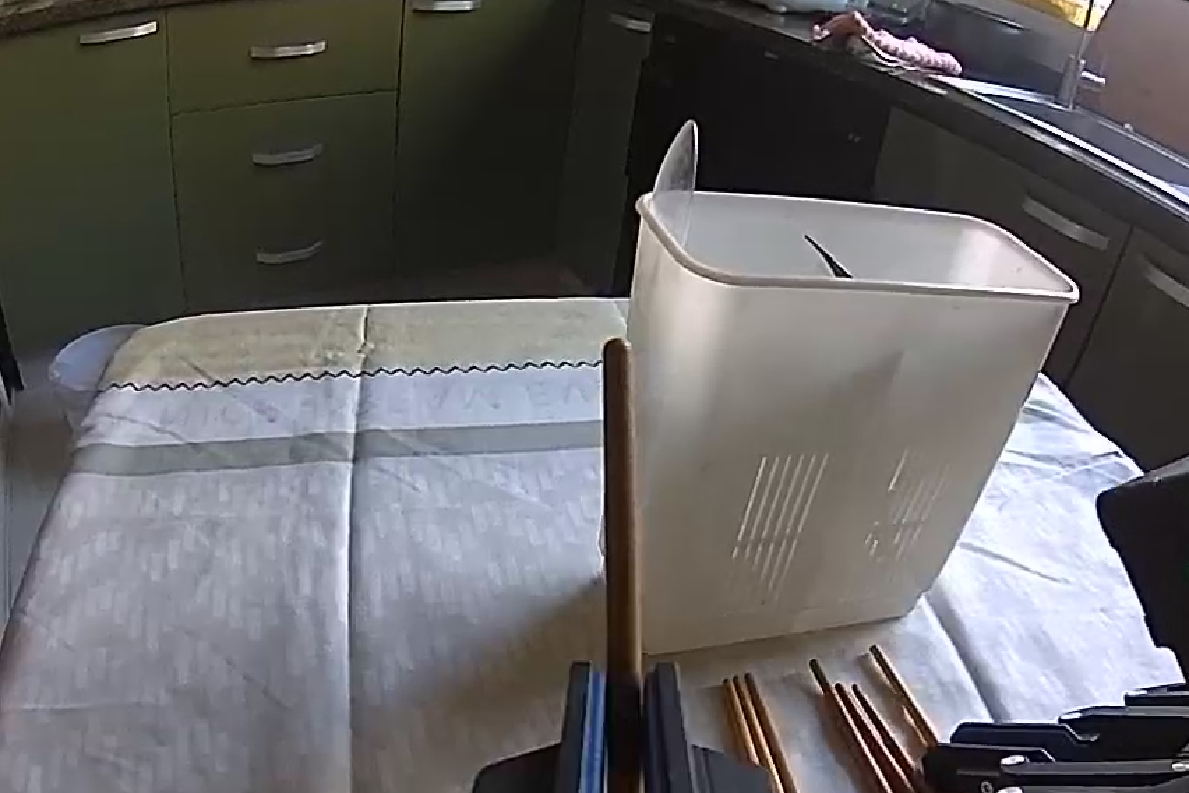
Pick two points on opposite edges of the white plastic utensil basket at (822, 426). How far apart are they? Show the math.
True span ≈ 17.1 cm
Edges: (725, 643), (872, 203)
Span in pixels = √((872 − 725)² + (643 − 203)²) = 464 px
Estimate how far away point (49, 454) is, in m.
1.36
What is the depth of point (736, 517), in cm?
27.6
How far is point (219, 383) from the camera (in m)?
0.42
